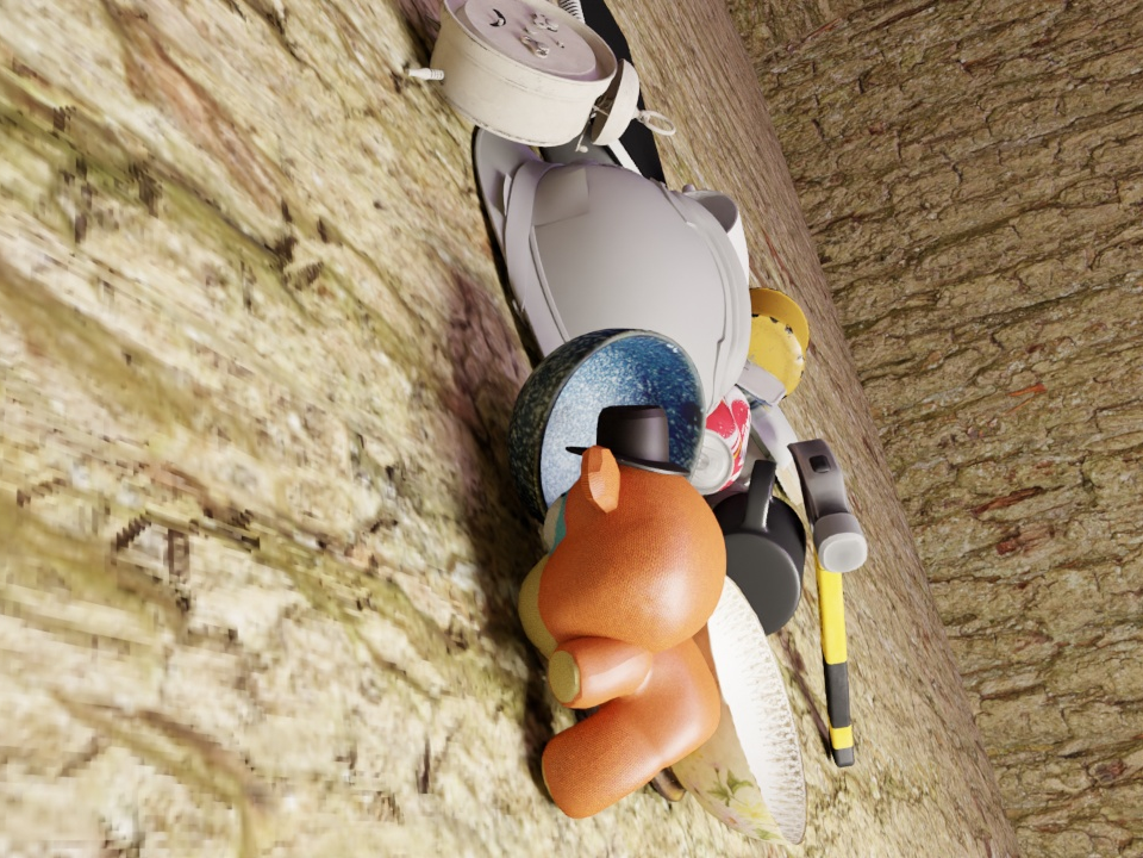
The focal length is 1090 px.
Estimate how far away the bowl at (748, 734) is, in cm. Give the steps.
Opposite edges: (732, 580), (731, 829)
True size ≈ 13.3 cm
Size in the image = √((732 − 731)² + (829 − 580)²) = 249 px
Distance = focal length × true size ÷ size in the image = 1090 × 13.3 ÷ 249 = 58.2 cm
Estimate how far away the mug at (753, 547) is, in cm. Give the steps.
Opposite edges: (756, 461), (768, 634)
True size ≈ 12.1 cm
Size in the image = √((768 − 756)² + (634 − 461)²) = 173 px
Distance = focal length × true size ÷ size in the image = 1090 × 12.1 ÷ 173 = 76.2 cm
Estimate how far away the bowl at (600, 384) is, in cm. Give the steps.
Opposite edges: (509, 425), (703, 425)
True size ≈ 9.8 cm
Size in the image = 703 − 509 = 194 px
Distance = focal length × true size ÷ size in the image = 1090 × 9.8 ÷ 194 = 55.1 cm
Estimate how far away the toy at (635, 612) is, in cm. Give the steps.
Opposite edges: (611, 406), (611, 805)
True size ≈ 17.8 cm
Size in the image = 805 − 406 = 399 px
Distance = focal length × true size ÷ size in the image = 1090 × 17.8 ÷ 399 = 48.6 cm
